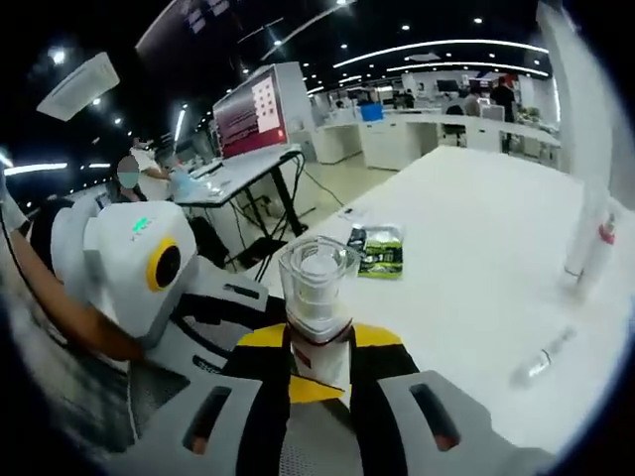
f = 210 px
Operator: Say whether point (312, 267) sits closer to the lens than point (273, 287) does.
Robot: yes
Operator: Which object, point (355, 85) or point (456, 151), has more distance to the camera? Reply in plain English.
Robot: Point (355, 85) is farther.
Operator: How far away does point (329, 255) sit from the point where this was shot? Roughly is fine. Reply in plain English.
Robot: It's about 86 mm away.
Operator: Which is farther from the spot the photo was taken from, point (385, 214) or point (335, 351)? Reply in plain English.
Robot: It's point (385, 214).
